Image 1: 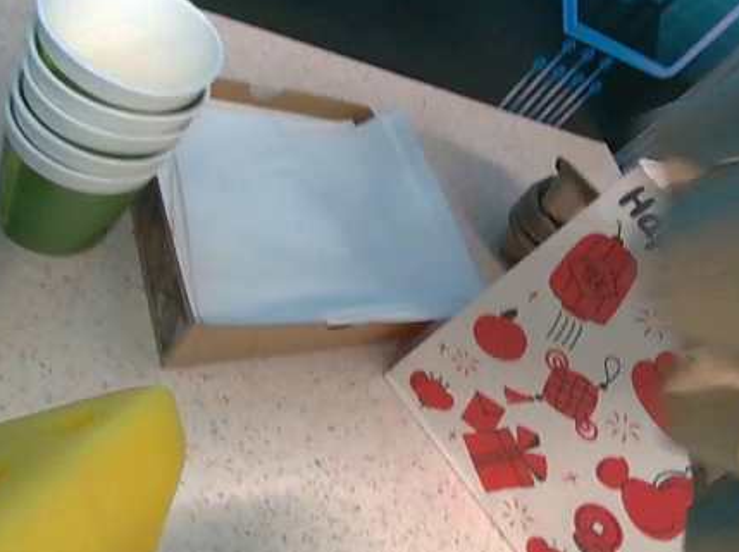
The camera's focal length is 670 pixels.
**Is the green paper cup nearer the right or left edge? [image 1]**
Left.

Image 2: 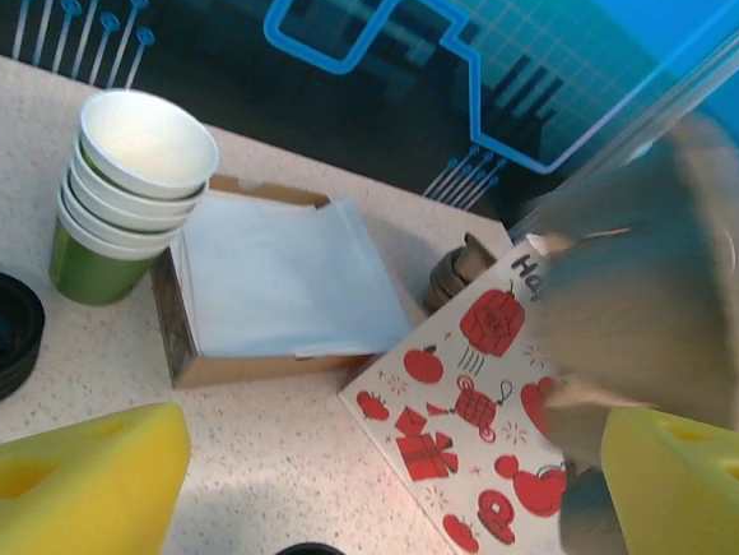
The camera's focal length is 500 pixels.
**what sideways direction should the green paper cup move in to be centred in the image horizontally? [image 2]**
Right.

